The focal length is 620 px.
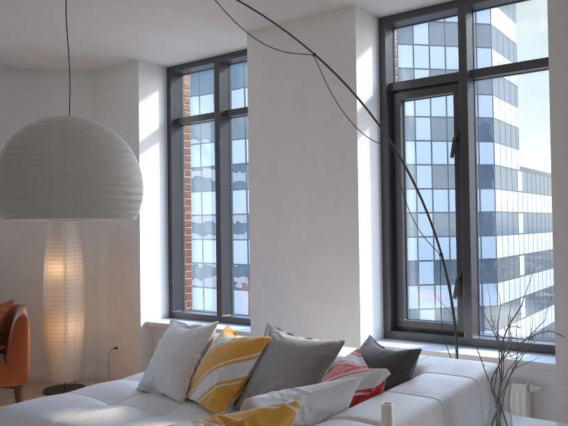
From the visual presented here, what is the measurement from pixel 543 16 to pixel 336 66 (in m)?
1.42

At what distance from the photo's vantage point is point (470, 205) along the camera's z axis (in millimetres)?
4204

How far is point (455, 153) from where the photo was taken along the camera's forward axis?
4.34 m

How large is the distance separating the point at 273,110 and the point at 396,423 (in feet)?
10.1

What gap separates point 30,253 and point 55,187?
4.01m

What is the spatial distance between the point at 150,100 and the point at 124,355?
239 cm

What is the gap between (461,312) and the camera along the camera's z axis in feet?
14.1

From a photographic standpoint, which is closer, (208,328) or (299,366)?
(299,366)

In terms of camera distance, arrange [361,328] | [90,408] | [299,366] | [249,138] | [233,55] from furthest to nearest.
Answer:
1. [233,55]
2. [249,138]
3. [361,328]
4. [90,408]
5. [299,366]

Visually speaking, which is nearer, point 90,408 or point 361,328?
point 90,408

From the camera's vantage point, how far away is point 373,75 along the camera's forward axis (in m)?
4.57

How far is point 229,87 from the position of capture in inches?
225

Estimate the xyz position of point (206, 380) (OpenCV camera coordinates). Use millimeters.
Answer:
(-431, 931, 3453)

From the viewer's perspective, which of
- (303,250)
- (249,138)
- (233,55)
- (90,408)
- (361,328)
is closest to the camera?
(90,408)

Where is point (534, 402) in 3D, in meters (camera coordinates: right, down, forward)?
(1.54, 1.16, 3.73)

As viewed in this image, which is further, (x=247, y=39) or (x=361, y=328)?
(x=247, y=39)

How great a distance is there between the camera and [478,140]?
4292 mm

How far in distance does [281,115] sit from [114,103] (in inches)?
79.2

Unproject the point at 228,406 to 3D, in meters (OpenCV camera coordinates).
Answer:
(-0.30, 1.04, 3.36)

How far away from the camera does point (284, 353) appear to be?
3329 millimetres

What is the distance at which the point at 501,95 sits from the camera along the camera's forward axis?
165 inches

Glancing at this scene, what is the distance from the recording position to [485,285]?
167 inches

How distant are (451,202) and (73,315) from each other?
3423mm
